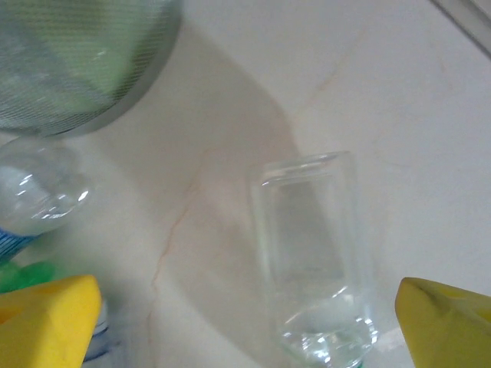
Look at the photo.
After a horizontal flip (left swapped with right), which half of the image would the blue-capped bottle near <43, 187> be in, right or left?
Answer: Right.
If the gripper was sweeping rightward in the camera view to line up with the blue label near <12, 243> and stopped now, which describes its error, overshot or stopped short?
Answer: Overshot.
